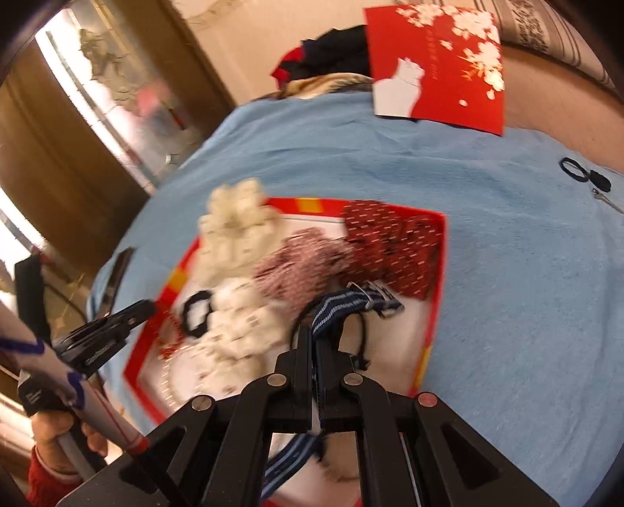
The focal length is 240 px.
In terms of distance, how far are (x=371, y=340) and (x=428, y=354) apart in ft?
0.164

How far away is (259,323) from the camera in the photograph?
17.0 cm

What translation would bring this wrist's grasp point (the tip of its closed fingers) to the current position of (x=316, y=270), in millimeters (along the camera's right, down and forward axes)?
(4, -36, 34)

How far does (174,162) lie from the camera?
0.842 meters

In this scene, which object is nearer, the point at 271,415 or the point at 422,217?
the point at 271,415

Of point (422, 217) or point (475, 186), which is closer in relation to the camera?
point (422, 217)

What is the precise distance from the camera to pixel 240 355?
0.553 ft

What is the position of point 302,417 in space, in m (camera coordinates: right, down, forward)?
(-0.002, 0.046, 0.065)

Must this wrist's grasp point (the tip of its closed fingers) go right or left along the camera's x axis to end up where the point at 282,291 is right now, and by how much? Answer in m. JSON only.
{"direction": "left", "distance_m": 0.020}

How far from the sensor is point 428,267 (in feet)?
0.539

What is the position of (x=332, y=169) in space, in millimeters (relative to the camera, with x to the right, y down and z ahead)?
(32, -135, 300)

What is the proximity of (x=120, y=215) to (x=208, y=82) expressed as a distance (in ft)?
2.338

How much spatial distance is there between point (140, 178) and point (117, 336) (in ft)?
2.965

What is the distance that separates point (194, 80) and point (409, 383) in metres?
1.239

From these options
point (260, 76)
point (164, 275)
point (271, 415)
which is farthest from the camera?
point (260, 76)

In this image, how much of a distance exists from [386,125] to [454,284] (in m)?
0.315

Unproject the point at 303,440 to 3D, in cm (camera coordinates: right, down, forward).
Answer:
(-0.2, 8.7, 9.9)

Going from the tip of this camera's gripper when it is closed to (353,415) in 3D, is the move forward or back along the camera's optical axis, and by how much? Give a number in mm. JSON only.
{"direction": "back", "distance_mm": 66}

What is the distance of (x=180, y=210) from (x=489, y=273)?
485mm

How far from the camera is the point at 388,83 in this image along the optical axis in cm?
31.2

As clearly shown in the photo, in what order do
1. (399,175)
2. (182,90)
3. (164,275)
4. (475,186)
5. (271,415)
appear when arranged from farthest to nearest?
(182,90) > (164,275) > (399,175) > (475,186) > (271,415)

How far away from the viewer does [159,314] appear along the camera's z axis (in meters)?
0.243

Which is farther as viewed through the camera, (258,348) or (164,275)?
(164,275)

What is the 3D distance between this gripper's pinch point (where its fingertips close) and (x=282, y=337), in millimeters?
50

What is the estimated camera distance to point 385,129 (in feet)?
1.108

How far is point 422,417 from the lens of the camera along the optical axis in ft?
0.181

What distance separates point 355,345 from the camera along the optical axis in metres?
0.173
